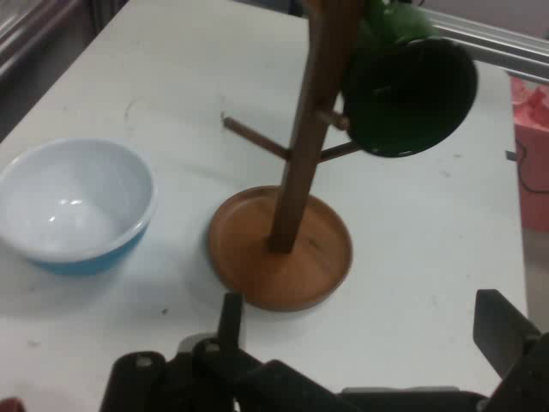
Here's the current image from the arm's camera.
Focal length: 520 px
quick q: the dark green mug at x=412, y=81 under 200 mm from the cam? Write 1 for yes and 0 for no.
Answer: 0
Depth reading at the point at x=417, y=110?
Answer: From the lens, the point at x=417, y=110 is about 385 mm away.
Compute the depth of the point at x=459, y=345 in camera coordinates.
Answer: The camera is separated from the point at x=459, y=345 by 492 mm.
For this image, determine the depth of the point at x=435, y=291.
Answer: Measured from the camera, the point at x=435, y=291 is 528 mm away.
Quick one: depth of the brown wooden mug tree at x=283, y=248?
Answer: The camera's distance to the brown wooden mug tree at x=283, y=248 comes out to 516 mm.
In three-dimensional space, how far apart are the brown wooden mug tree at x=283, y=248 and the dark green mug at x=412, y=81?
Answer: The dark green mug at x=412, y=81 lies at a distance from the brown wooden mug tree at x=283, y=248 of about 211 mm.
